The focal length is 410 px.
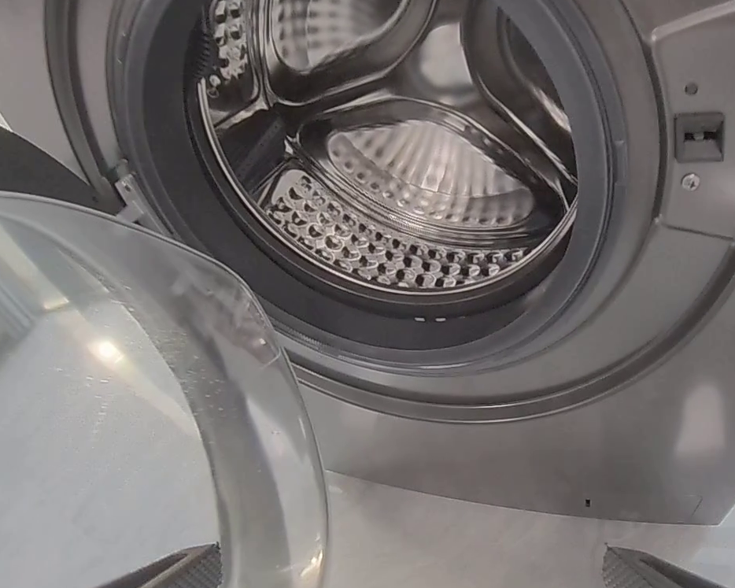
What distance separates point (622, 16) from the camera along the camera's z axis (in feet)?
0.398

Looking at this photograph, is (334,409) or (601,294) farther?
(334,409)

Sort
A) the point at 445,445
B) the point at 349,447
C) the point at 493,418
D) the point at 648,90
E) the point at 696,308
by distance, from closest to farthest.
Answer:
the point at 648,90, the point at 696,308, the point at 493,418, the point at 445,445, the point at 349,447

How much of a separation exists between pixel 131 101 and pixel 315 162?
36.3 cm

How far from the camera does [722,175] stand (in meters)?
0.136

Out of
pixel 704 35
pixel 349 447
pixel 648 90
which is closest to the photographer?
pixel 704 35

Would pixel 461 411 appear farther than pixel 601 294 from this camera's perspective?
Yes

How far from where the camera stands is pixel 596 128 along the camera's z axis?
153 mm

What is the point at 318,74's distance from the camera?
19.66 inches

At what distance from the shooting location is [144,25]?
19.6 centimetres

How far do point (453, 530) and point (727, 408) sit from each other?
0.383m

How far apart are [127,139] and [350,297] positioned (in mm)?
222

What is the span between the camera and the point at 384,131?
51.9 cm

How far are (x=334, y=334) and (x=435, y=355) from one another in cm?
9.1

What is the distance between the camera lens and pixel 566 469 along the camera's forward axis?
33.8 cm

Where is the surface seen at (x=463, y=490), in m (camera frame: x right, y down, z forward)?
(0.119, 0.245, 0.466)

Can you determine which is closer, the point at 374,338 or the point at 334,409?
the point at 374,338

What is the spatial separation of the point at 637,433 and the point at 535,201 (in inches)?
12.61

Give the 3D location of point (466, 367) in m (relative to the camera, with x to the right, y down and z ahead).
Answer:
(0.073, 0.054, 0.294)

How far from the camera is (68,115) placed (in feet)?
0.874

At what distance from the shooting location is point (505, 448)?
0.350 m

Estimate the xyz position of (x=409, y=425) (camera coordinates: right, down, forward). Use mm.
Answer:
(40, 128, 386)

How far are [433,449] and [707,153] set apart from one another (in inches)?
14.22
